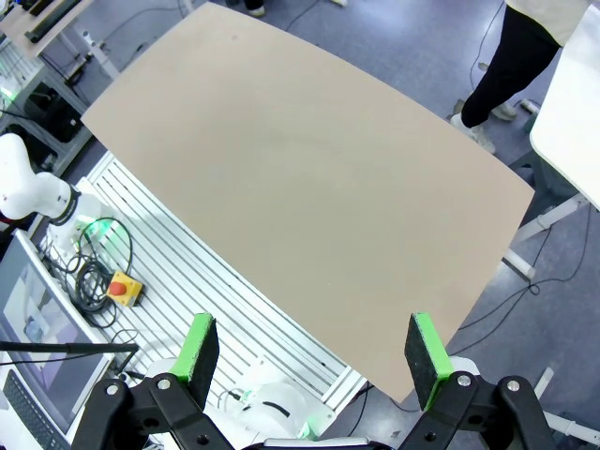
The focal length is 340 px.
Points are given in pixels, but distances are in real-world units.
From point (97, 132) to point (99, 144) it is 132.1 cm.
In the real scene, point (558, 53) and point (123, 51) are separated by 344.8 cm, point to point.
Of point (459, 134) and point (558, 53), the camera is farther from point (558, 53).
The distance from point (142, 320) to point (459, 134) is 97.2 cm.
